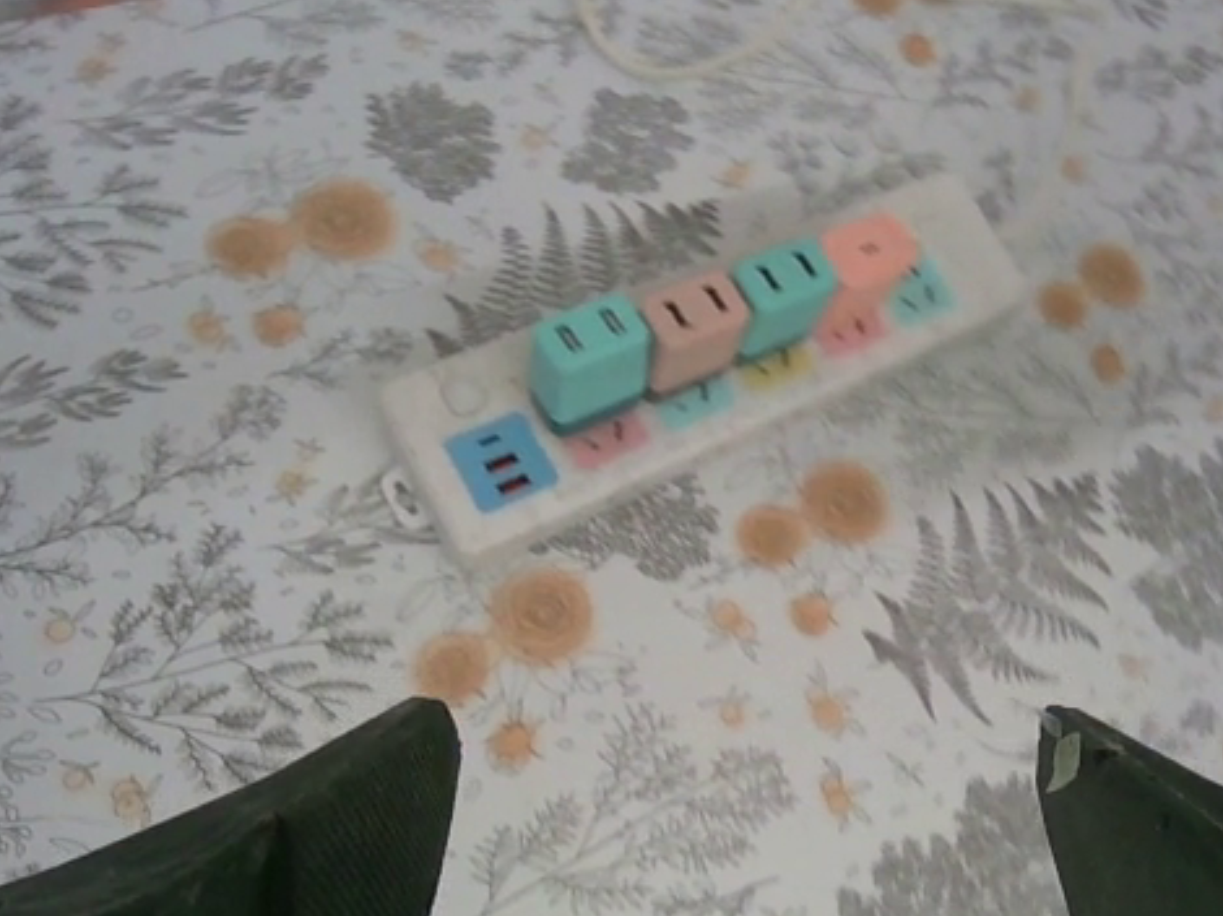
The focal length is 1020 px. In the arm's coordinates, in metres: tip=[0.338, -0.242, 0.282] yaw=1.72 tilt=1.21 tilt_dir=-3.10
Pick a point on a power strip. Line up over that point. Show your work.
Power strip: at (506, 461)
Going straight down, the gripper lands at: (569, 858)
Offset right in the image ≈ -0.037 m
Offset up in the image ≈ 0.147 m
Image right, in the arm's axes = (cos(yaw), sin(yaw)) = (cos(1.72), sin(1.72)) = (-0.149, 0.989)
Image up, in the arm's axes = (-sin(yaw), cos(yaw)) = (-0.989, -0.149)
Move = offset right × image right + offset up × image up = -0.037 × (-0.149, 0.989) + 0.147 × (-0.989, -0.149) = (-0.140, -0.058) m
New position = tip + move = (0.338, -0.242) + (-0.140, -0.058) = (0.198, -0.300) m
Length of the move = √((-0.140)² + (-0.058)²) = 0.152 m
Lined up before the move (within 0.02 m)? 0.152 ≥ 0.02, so no
